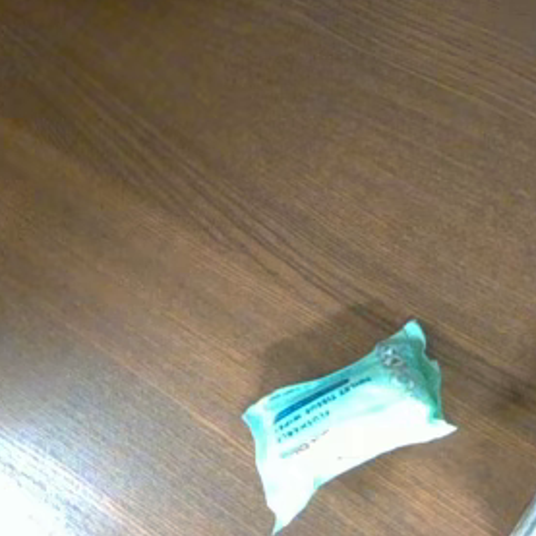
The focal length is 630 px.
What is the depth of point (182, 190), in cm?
44.6
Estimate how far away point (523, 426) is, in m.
0.36
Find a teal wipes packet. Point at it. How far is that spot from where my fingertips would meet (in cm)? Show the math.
Where the fingertips would meet: at (308, 443), depth ≈ 9.5 cm
Teal wipes packet: at (327, 422), depth ≈ 34.4 cm
Forward = object depth − fingertip depth = 34.4 − 9.5 = 24.9 cm
Right of the fingertips ≈ 0.8 cm
Down from the fingertips ≈ 7.7 cm
Distance = √(forward² + right² + down²) = √(24.9² + 0.8² + 7.7²) = 26.1 cm
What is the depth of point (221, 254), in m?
0.43
